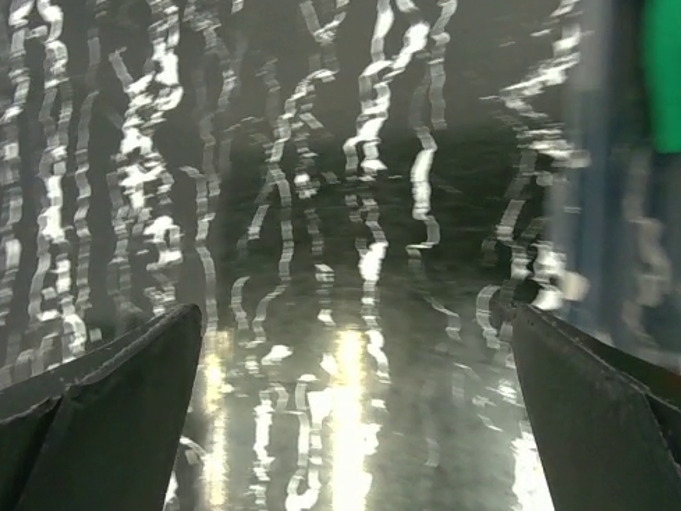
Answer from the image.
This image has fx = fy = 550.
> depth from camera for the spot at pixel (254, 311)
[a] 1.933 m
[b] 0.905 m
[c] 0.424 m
c
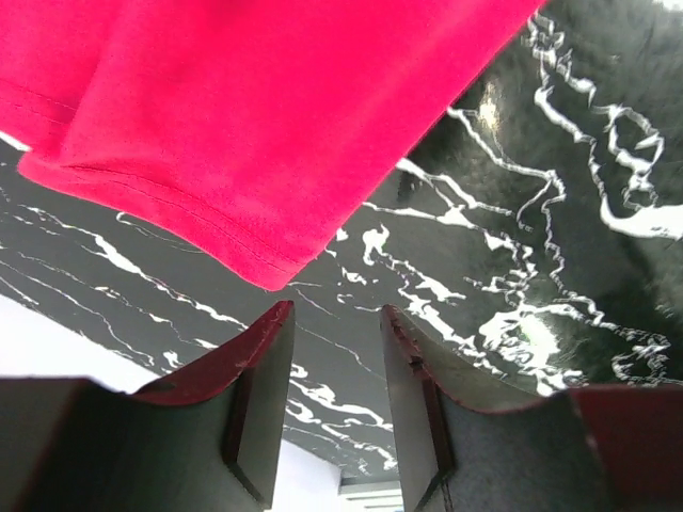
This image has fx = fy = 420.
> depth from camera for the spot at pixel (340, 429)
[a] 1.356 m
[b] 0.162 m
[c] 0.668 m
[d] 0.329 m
d
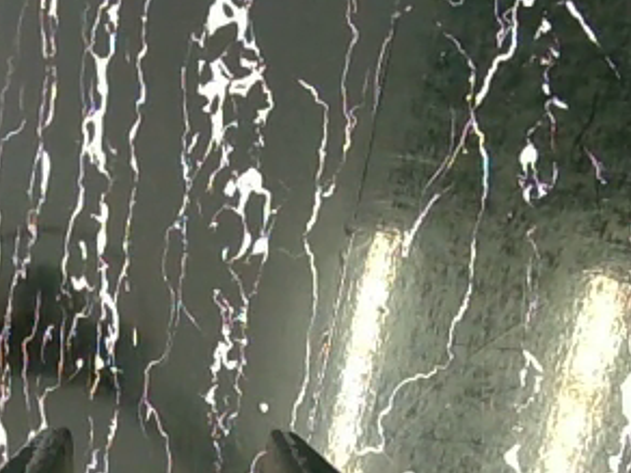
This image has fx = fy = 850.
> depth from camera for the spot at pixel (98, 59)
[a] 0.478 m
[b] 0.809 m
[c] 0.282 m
a
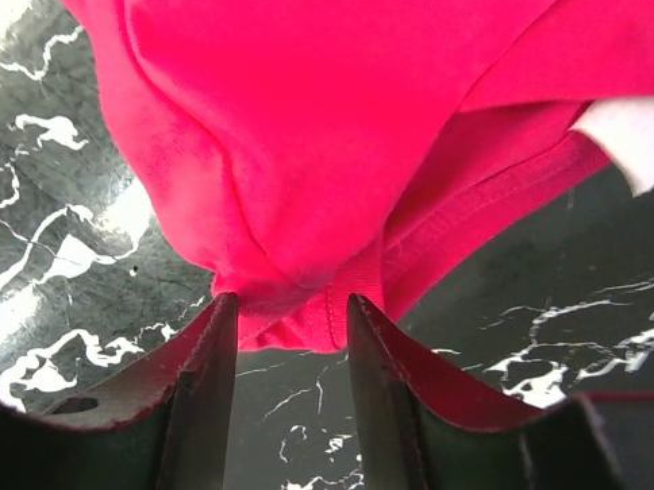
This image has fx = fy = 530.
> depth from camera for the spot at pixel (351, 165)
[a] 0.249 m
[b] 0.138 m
b
